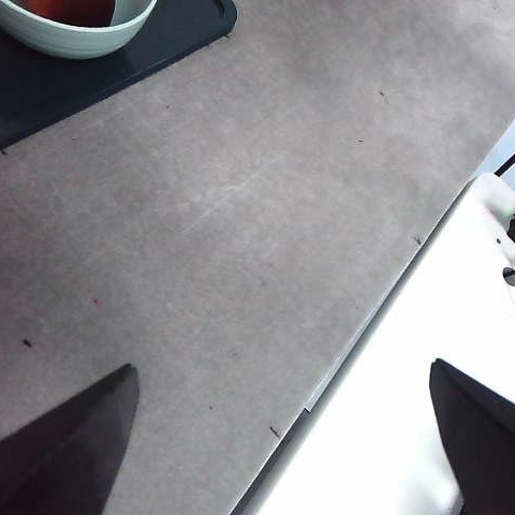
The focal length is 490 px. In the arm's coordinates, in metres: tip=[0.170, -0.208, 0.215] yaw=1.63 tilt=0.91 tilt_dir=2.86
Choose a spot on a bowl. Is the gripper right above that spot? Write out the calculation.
Bowl: pixel (73, 32)
Going straight down, the gripper lands at: (155, 453)
Error right in the image ≈ -0.088 m
Error up in the image ≈ 0.228 m
Image right, in the arm's axes = (cos(yaw), sin(yaw)) = (cos(1.63), sin(1.63)) = (-0.059, 0.998)
Image up, in the arm's axes = (-sin(yaw), cos(yaw)) = (-0.998, -0.059)
Move = error right × image right + error up × image up = -0.088 × (-0.059, 0.998) + 0.228 × (-0.998, -0.059) = (-0.222, -0.101) m
New position = tip + move = (0.170, -0.208) + (-0.222, -0.101) = (-0.052, -0.309) m
Distance to move = √((-0.222)² + (-0.101)²) = 0.244 m
Lined up (within 0.02 m)? 0.244 ≥ 0.02, so no
